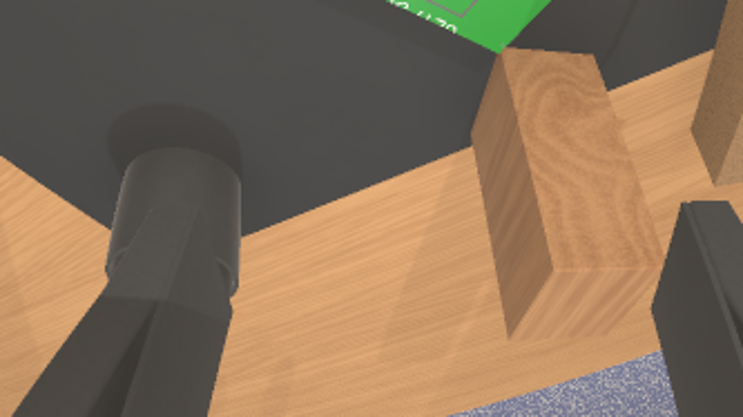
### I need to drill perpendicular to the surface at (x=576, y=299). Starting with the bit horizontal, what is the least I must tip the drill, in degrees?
90

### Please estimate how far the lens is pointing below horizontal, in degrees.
35

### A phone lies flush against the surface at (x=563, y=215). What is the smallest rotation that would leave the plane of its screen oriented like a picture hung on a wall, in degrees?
0

